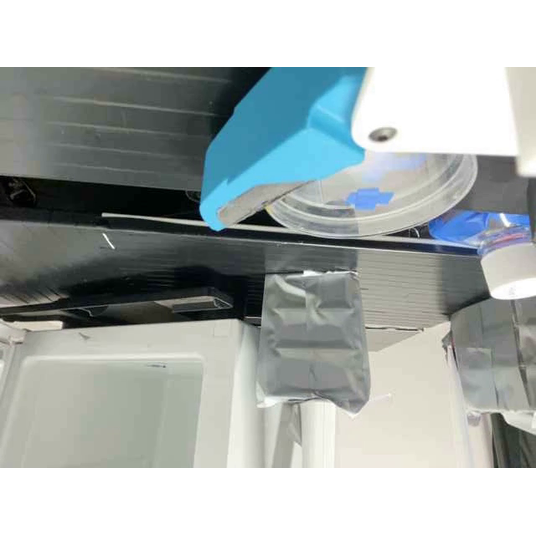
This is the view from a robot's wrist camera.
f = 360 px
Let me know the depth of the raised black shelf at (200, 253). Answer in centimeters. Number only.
30.0
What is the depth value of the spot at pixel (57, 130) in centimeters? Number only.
16.3
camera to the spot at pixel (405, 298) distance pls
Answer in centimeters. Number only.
40.5
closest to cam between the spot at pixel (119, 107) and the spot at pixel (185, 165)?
spot at pixel (119, 107)
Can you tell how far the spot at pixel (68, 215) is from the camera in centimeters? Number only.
25.7
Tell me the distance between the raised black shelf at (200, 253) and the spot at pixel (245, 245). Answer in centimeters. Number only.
4.1
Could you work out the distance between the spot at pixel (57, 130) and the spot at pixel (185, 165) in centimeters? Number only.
5.6
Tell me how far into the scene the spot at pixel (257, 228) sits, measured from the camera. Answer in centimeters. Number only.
27.8
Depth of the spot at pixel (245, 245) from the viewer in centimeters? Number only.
28.5
